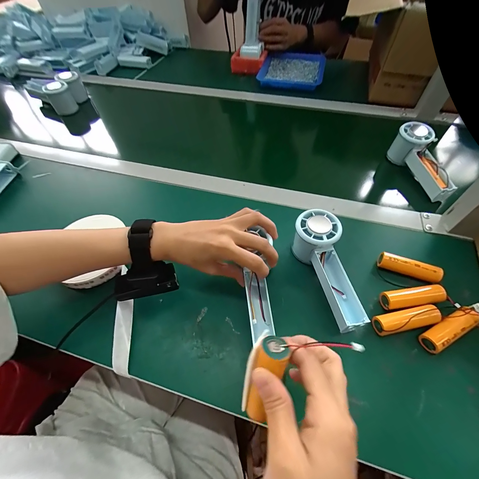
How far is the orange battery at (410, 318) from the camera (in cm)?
28.3
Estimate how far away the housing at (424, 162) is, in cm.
43.7
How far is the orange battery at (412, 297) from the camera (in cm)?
30.2
